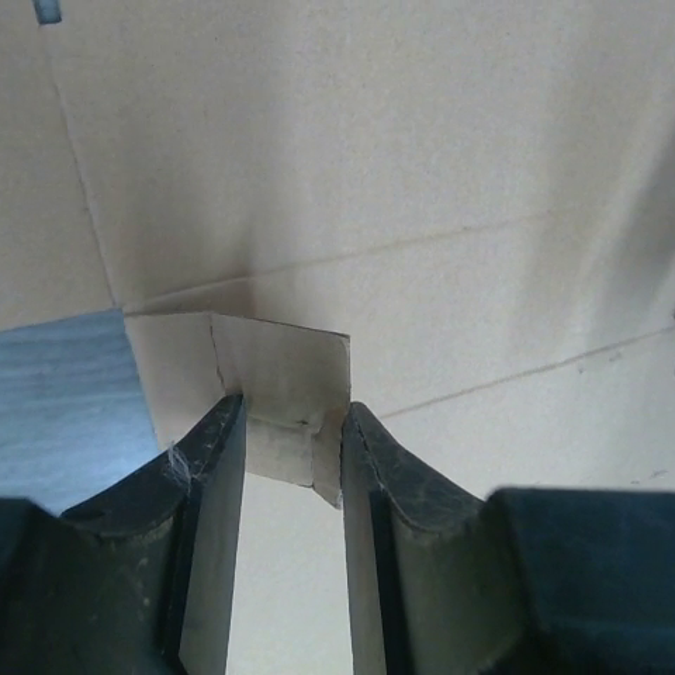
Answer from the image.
how far the cardboard at (200, 357) from gripper fingers
Measure in metres. Use a full sentence.
The distance separating the cardboard at (200, 357) from the fingertips is 0.026 m.
